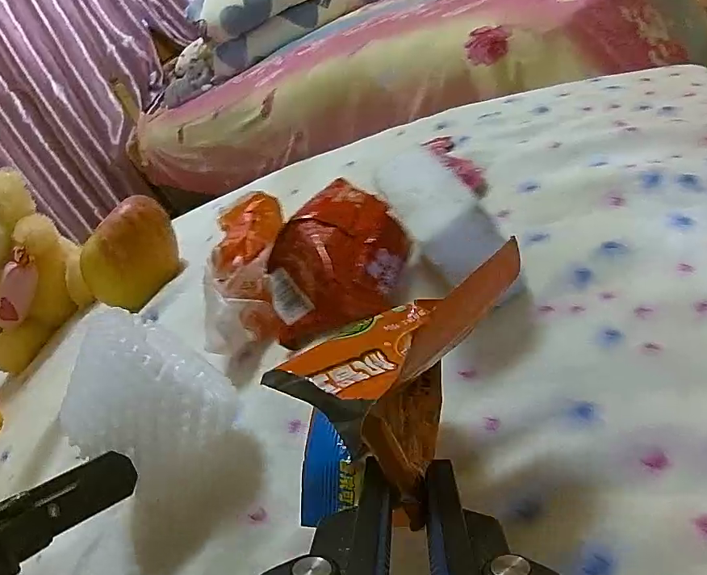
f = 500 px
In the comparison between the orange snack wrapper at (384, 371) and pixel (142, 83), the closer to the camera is the orange snack wrapper at (384, 371).
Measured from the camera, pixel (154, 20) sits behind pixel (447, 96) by 1635 mm.
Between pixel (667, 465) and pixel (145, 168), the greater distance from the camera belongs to pixel (145, 168).
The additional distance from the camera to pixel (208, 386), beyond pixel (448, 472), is 67 mm.
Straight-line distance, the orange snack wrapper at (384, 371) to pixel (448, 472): 29 mm.
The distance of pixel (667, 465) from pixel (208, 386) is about 154 mm.
